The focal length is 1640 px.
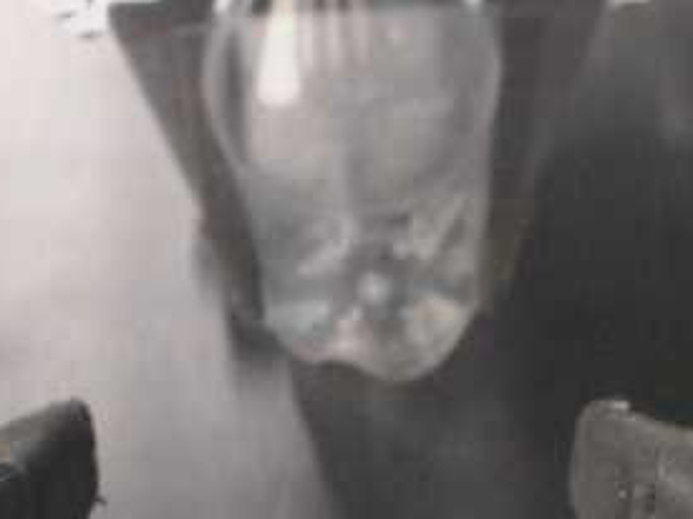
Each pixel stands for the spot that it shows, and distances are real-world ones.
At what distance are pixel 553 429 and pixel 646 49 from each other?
0.407ft

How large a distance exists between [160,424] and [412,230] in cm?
10.1

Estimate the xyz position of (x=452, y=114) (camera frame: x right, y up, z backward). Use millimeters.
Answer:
(23, 31, -359)

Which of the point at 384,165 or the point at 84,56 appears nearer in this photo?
the point at 384,165

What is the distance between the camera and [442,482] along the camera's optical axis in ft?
1.45

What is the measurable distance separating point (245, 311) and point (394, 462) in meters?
0.06

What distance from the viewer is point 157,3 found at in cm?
39.7

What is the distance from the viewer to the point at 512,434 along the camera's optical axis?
445mm

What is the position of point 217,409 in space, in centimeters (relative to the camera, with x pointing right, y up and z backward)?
(-3.6, -4.2, -45.7)

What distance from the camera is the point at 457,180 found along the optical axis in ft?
1.28

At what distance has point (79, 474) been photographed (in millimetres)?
149

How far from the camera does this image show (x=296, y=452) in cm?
44.9

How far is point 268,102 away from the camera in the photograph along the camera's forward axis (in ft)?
1.15

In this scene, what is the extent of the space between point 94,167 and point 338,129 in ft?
0.53

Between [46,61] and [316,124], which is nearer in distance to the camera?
[316,124]

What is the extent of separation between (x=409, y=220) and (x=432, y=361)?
0.06 m

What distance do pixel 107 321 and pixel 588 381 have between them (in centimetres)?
13.8

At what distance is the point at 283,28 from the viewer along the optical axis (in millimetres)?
332

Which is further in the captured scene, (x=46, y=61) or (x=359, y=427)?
(x=46, y=61)

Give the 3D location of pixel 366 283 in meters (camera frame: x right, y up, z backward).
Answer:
(0.005, -0.006, -0.423)

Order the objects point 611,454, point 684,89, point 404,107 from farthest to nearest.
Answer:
1. point 684,89
2. point 404,107
3. point 611,454

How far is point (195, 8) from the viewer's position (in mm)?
396

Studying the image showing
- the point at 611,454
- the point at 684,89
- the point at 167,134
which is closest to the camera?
the point at 611,454
